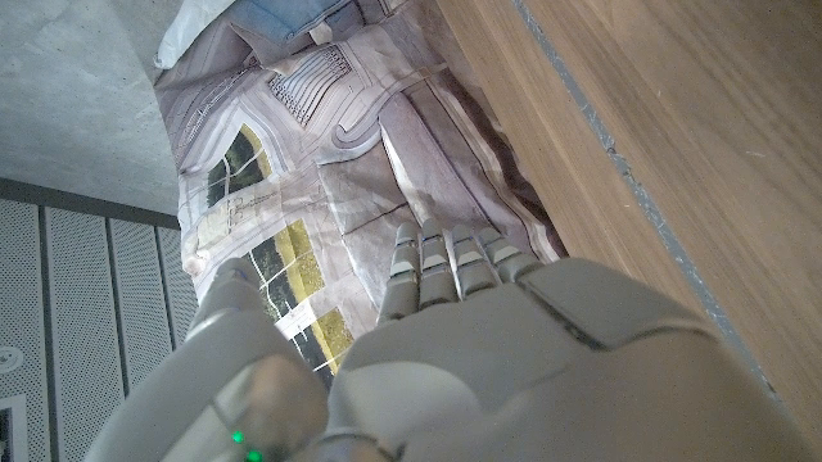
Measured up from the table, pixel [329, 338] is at 446 mm.
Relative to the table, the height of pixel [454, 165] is 115 mm.
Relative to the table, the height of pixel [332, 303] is 420 mm.
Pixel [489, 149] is 42 mm above the table.
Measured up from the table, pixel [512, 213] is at 54 mm.
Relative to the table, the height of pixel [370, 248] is 319 mm.
